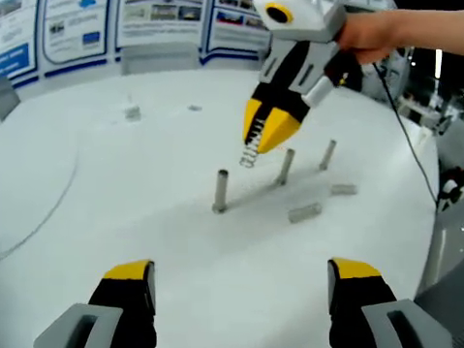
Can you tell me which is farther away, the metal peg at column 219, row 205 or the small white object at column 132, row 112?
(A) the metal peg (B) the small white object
(B)
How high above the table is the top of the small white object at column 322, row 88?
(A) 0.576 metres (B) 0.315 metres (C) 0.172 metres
(C)
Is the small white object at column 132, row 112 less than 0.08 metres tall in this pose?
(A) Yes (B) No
(A)
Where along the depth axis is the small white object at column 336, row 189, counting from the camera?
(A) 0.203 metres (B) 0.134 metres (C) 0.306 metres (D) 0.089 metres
(C)
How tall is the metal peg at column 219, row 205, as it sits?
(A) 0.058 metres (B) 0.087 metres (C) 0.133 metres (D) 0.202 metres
(A)
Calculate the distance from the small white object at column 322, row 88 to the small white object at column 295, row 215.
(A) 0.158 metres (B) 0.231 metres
(A)
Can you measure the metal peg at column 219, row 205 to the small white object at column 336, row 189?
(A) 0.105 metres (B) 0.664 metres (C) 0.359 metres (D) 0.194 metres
(D)
